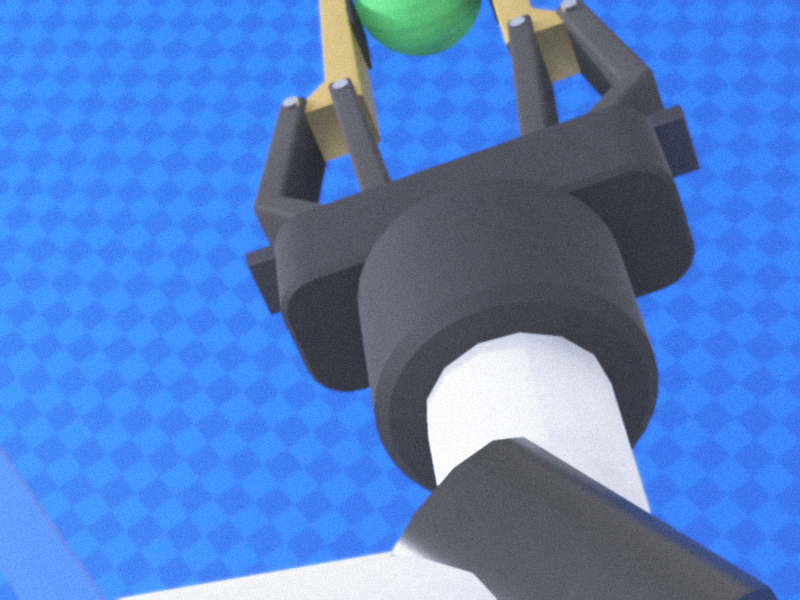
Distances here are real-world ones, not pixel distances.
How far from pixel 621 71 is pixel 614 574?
7.47 inches

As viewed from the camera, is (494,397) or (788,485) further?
(788,485)

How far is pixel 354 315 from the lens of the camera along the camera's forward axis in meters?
0.493

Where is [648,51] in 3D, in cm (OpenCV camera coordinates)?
(24.3, -24.3, 196.4)

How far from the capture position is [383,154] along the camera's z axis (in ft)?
6.410

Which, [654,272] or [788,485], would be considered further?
[788,485]

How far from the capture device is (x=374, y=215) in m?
0.495

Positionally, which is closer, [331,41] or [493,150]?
[493,150]

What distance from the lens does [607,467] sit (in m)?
0.410

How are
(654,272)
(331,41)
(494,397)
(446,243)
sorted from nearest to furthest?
(494,397) → (446,243) → (654,272) → (331,41)

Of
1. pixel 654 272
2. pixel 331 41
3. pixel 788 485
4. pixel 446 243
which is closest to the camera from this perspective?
pixel 446 243

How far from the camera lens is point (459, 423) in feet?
1.404

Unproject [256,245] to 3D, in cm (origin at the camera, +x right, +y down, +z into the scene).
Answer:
(-13.7, -5.2, 192.0)

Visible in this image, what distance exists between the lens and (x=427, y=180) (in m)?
0.500

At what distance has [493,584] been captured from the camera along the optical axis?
377 mm

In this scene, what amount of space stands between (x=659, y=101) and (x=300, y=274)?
111 mm

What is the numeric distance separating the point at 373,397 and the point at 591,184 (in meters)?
0.075

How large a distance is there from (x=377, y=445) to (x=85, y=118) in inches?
20.61

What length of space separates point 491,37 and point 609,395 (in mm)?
1600

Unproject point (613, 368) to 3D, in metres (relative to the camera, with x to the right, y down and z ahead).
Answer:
(0.048, 0.015, 0.449)

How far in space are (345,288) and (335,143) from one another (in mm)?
95

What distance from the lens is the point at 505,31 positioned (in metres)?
0.564

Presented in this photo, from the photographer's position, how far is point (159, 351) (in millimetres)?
1870
